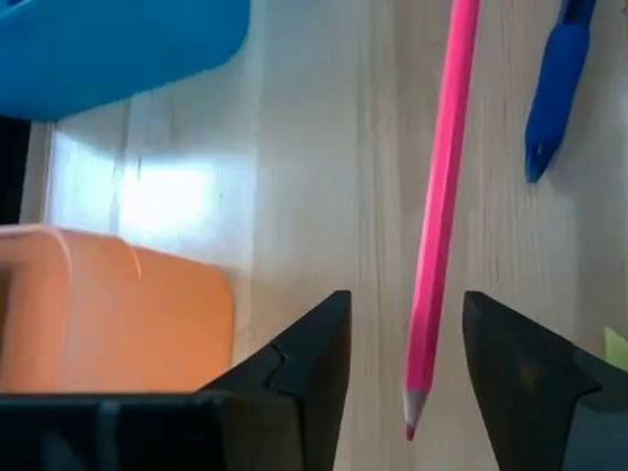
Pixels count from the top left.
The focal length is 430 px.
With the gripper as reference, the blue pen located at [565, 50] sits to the right.
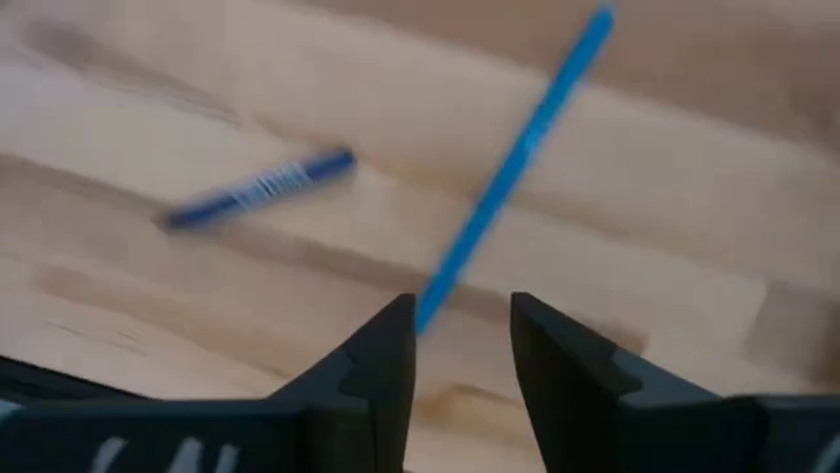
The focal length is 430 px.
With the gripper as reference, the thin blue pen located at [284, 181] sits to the left.
